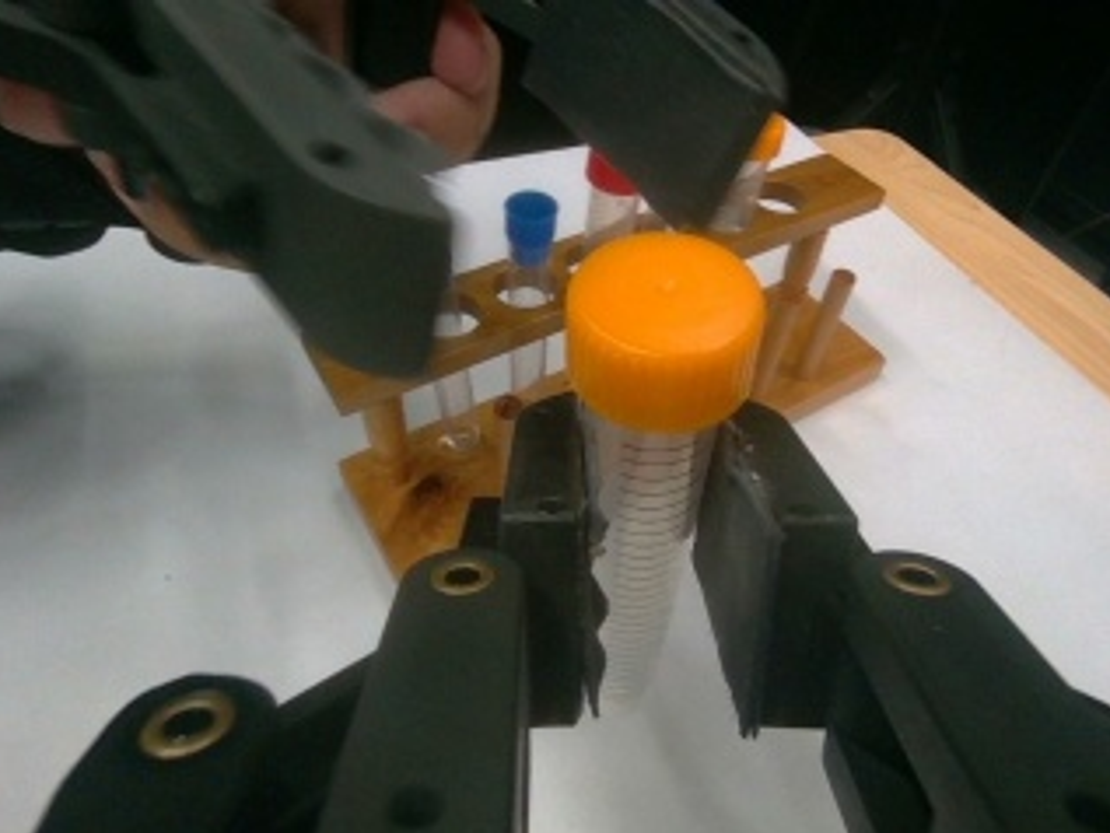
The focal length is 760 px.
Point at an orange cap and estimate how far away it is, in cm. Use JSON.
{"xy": [667, 306], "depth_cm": 6.4}
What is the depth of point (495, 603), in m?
0.07
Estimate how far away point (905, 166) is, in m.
0.54
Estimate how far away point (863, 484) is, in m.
0.32
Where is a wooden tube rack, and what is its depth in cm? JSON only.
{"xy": [414, 481], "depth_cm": 29.1}
